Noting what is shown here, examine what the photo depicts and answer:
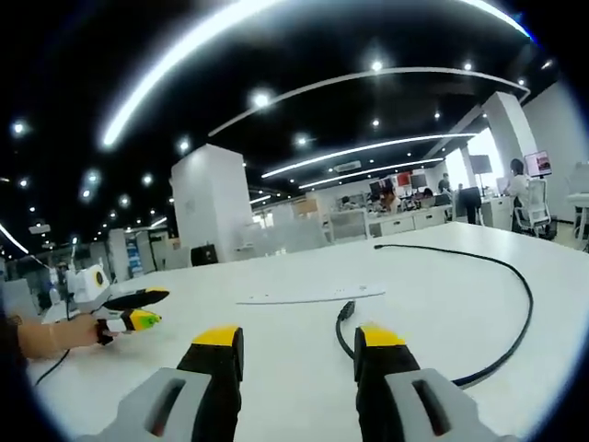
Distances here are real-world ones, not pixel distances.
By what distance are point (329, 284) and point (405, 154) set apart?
6479mm

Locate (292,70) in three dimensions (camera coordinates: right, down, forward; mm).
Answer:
(-62, -2186, 1922)

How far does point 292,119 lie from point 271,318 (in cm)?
384.8

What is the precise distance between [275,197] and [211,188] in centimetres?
322.4

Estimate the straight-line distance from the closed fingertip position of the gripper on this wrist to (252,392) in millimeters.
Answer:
104

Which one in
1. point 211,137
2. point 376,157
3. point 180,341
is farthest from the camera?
point 376,157

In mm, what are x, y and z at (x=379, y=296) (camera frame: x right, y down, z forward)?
(131, 98, 278)

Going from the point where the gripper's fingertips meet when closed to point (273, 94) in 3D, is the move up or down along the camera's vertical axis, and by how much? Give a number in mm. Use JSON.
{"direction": "up", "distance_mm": 2186}

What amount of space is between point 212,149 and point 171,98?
1.193 metres

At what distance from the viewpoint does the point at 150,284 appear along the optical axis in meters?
0.789

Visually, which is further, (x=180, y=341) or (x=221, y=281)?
(x=221, y=281)

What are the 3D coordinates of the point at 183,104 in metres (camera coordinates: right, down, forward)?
(-1.641, -1.879, 2.002)

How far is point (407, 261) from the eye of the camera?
40.4 cm

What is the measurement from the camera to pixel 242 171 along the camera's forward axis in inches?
141.43

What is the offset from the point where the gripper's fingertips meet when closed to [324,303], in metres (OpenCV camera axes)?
(0.034, 0.060, 0.180)

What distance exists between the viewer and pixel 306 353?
0.609ft

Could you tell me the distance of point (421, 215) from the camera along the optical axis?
1858 millimetres

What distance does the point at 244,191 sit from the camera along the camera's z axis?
355.6cm

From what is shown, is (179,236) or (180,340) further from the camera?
(179,236)

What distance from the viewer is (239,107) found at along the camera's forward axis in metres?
2.536

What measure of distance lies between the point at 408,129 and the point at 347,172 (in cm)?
225.7

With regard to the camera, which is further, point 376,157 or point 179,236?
point 376,157

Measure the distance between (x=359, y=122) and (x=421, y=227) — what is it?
302.9 centimetres

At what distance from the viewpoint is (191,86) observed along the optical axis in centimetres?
171.5

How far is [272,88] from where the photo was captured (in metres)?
2.264

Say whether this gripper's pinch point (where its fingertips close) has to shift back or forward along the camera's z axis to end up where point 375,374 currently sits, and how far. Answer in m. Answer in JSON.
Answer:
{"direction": "back", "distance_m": 0.064}

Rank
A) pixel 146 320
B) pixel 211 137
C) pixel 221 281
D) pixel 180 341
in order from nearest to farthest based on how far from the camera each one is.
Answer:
pixel 146 320
pixel 180 341
pixel 221 281
pixel 211 137
